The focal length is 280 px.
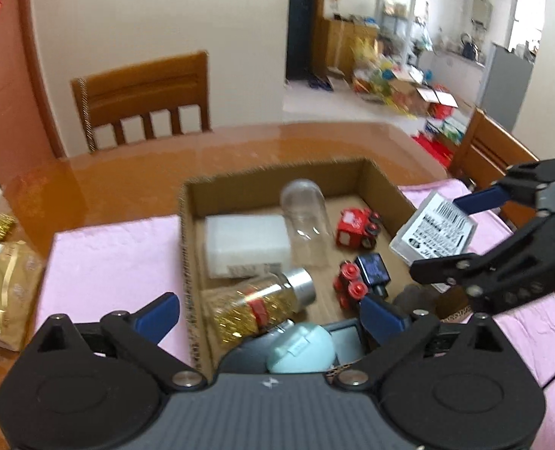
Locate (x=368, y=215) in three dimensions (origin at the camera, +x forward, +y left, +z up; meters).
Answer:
(0.326, -0.109, 0.011)

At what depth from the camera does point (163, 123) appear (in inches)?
62.43

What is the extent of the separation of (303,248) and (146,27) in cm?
189.1

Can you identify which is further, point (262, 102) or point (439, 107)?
point (439, 107)

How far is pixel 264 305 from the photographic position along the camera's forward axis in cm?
22.1

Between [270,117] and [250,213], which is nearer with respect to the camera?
[250,213]

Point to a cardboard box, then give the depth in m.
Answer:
(258,174), 0.337 m

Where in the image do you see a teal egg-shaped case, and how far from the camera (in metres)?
(300, 349), 0.206 metres

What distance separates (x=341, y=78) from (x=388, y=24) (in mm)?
1240

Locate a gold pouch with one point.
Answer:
(0, 296)

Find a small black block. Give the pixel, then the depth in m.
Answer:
(374, 271), 0.264 m

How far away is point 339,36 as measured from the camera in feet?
9.759

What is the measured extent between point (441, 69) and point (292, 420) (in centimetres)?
505.8

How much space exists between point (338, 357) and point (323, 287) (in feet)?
0.263

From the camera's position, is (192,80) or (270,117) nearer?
(192,80)

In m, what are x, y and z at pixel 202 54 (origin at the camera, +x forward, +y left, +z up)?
(0.632, 0.195, 0.454)

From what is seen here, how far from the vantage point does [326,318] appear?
260mm

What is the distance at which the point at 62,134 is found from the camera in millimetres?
1619

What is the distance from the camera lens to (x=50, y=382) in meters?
0.043

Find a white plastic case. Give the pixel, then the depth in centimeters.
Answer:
(245, 244), 26.9 centimeters

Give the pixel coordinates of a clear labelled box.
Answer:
(435,235)

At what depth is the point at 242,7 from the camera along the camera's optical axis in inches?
56.99

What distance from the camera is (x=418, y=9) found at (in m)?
2.830
